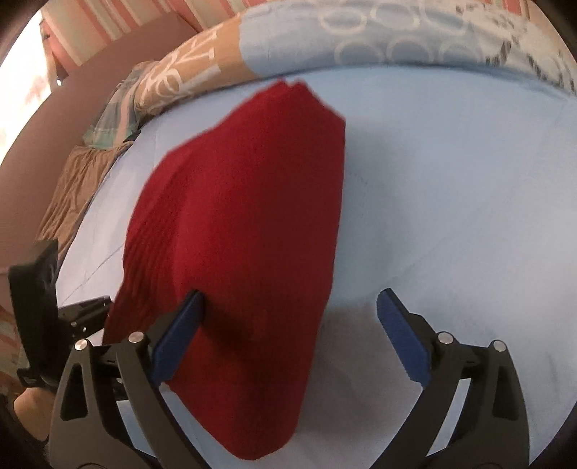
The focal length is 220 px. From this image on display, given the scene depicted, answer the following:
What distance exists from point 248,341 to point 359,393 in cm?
8.5

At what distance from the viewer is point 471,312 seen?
0.11 m

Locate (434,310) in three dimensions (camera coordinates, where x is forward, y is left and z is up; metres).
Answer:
(0.123, -0.101, -0.056)

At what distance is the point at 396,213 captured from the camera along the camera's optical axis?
6.69 inches

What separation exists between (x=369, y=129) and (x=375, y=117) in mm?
27

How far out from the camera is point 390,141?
0.691ft

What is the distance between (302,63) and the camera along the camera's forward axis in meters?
0.36

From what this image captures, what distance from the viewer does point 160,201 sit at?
165mm

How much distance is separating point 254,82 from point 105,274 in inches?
20.46

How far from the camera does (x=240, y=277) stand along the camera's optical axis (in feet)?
0.37

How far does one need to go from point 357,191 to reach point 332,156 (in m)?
0.05

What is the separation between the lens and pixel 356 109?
0.26m

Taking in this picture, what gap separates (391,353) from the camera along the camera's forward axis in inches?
4.77

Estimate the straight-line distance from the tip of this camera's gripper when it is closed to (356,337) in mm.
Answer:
58

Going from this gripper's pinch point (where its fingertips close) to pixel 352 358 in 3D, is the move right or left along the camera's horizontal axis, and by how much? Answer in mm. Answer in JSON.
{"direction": "right", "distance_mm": 42}

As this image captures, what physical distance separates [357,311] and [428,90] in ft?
1.07

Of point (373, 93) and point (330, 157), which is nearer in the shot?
point (330, 157)

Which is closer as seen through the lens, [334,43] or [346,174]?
[346,174]

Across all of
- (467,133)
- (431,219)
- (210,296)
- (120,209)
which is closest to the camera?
(210,296)

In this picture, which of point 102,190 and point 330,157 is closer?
point 330,157

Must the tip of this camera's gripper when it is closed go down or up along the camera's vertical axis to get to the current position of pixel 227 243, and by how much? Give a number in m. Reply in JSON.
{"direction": "up", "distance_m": 0.030}

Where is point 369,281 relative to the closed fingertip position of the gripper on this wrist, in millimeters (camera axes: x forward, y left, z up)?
(24, -58, 0)

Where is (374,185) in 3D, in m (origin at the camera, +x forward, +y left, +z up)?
(0.191, -0.079, 0.041)

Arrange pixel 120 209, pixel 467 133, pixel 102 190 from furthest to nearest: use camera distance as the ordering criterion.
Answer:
pixel 102 190 > pixel 120 209 > pixel 467 133

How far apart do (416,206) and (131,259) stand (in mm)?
248

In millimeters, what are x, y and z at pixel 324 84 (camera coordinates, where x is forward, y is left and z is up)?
(325, -63, 255)

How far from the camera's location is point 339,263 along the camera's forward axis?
0.551ft
